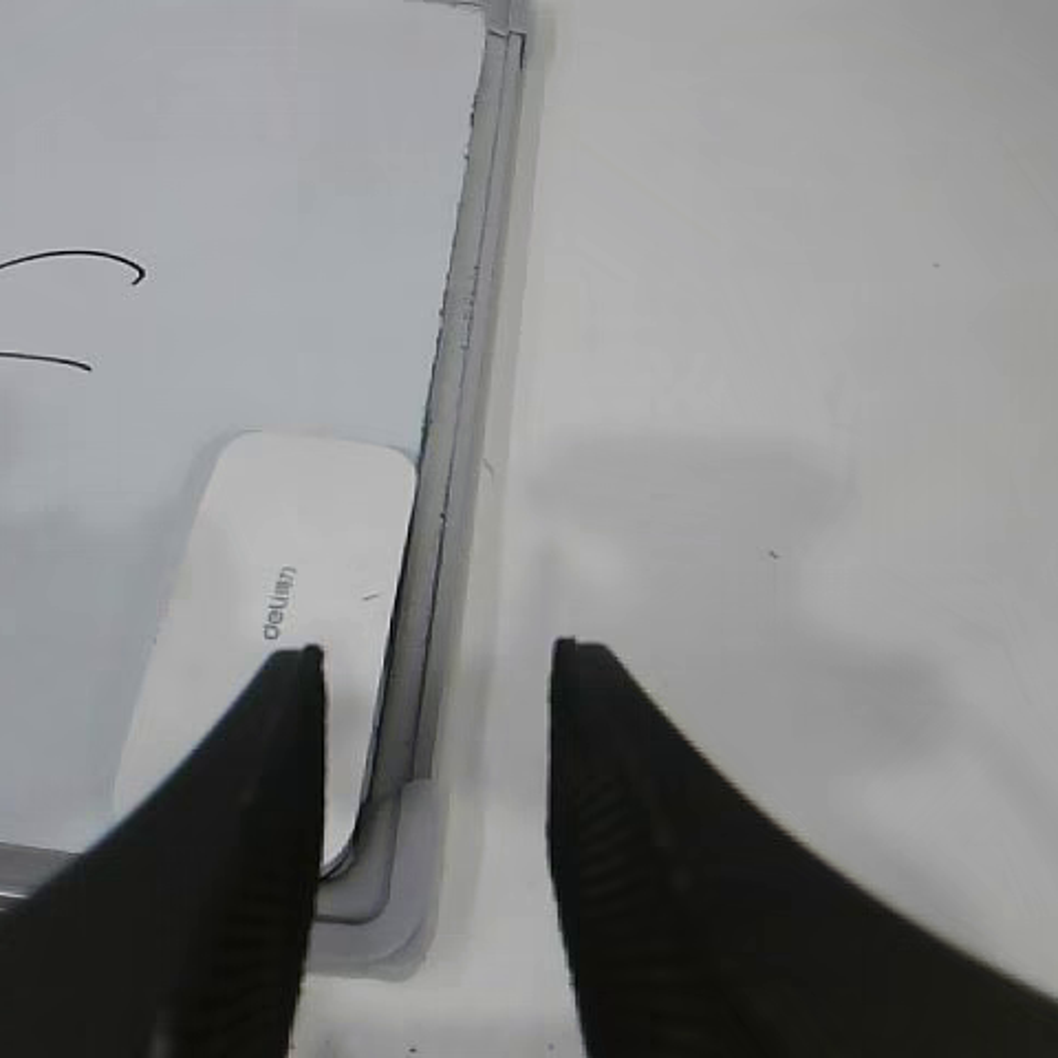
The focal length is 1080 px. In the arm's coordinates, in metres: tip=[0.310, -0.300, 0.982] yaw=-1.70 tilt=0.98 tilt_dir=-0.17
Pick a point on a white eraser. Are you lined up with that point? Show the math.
White eraser: at (294, 556)
Spot straight below the gripper: (382, 963)
Offset right in the image ~ -0.028 m
Offset up in the image ~ 0.104 m
Image right, in the arm's axes = (cos(yaw), sin(yaw)) = (cos(-1.70), sin(-1.70)) = (-0.129, -0.992)
Image up, in the arm's axes = (-sin(yaw), cos(yaw)) = (0.992, -0.129)
Move = offset right * image right + offset up * image up = -0.028 * (-0.129, -0.992) + 0.104 * (0.992, -0.129) = (0.107, 0.014) m
Target = tip + move = (0.310, -0.300) + (0.107, 0.014) = (0.417, -0.286) m
Length of the move = sqrt(0.107**2 + 0.014**2) = 0.108 m
Lined up (within 0.02 m)? 0.108 >= 0.02, so no
